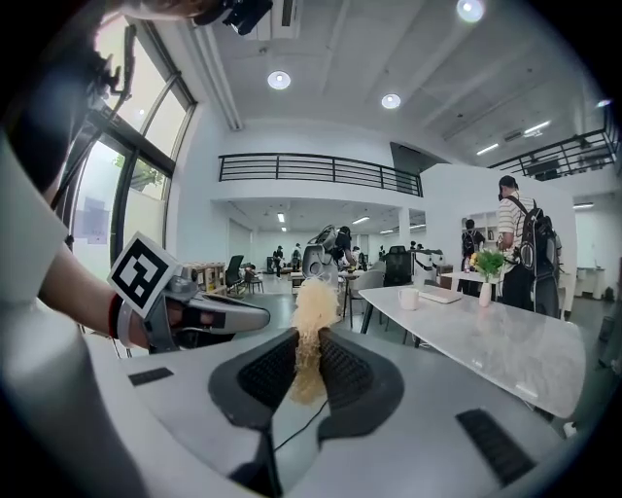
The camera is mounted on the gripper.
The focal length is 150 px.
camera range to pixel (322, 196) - 11.2 feet
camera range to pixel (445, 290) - 2.5 feet
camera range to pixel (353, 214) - 15.3 feet
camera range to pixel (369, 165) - 11.9 feet
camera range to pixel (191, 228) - 8.0 feet
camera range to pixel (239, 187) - 10.5 feet
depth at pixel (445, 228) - 9.7 feet
